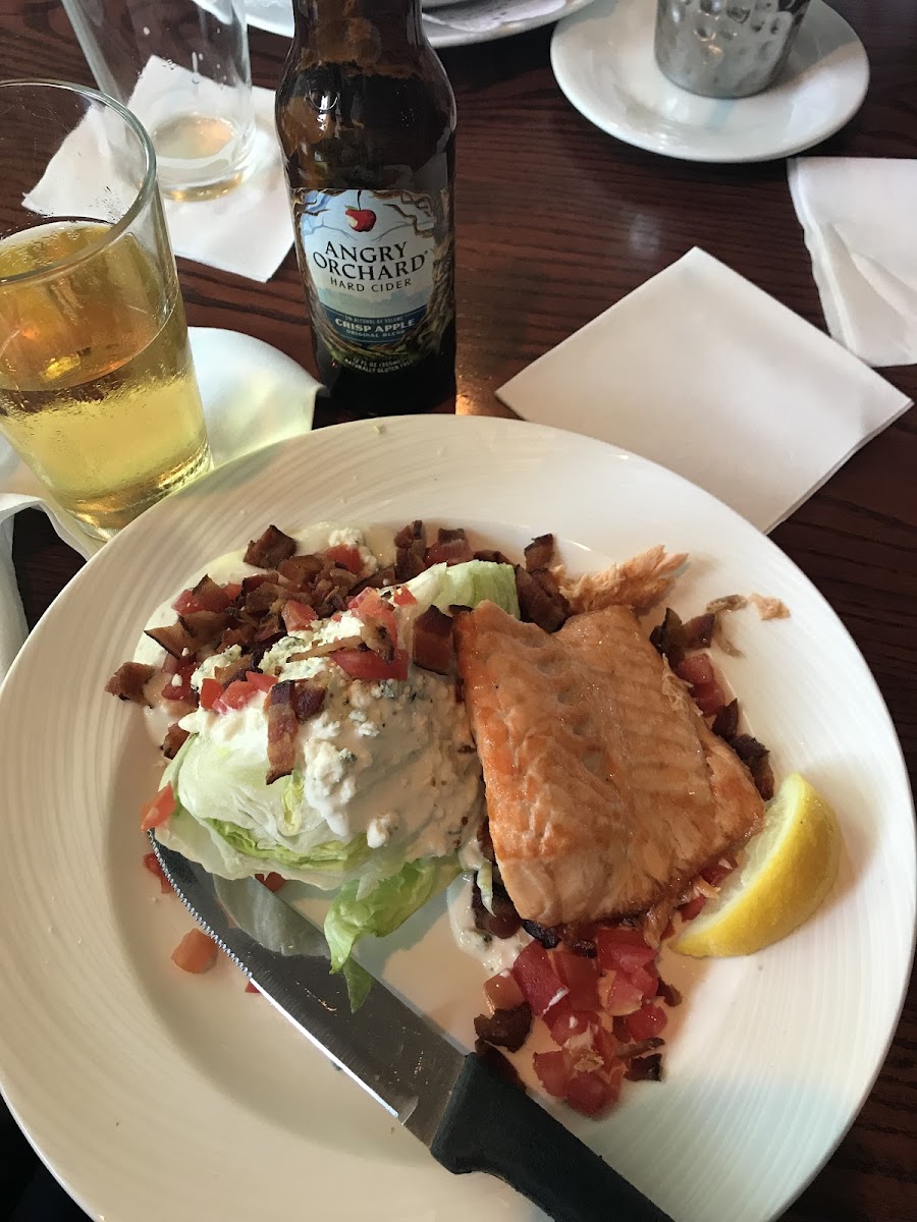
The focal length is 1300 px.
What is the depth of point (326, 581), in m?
0.485
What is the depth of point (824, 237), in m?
0.629
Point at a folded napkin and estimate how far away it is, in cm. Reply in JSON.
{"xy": [713, 387], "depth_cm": 58.1}
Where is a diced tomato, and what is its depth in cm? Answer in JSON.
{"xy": [538, 978], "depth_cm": 42.7}
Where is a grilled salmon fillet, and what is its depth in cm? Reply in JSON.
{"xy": [594, 766], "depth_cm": 44.2}
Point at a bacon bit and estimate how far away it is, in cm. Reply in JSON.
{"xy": [287, 721], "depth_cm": 41.0}
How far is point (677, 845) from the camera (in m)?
0.439
